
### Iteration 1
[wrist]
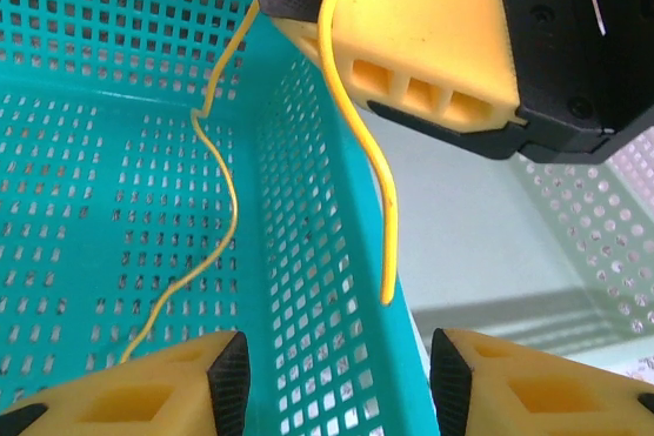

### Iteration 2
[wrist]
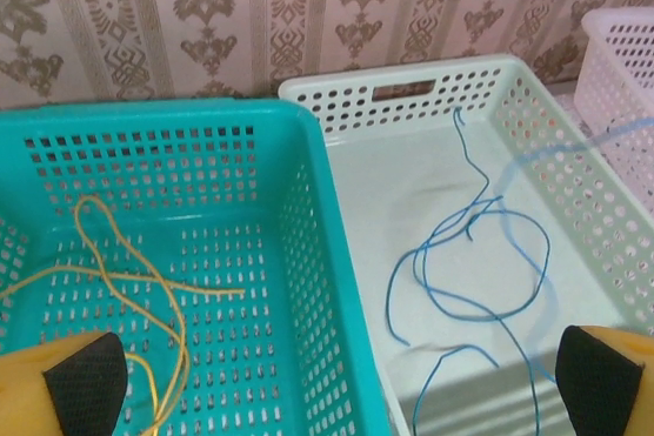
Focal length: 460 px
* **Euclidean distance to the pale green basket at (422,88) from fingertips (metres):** 0.401
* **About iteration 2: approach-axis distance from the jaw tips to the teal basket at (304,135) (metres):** 0.255
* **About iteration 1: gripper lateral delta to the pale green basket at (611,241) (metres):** right 0.225
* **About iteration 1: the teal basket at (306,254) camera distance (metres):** 0.247
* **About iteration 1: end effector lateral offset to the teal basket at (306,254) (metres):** left 0.016
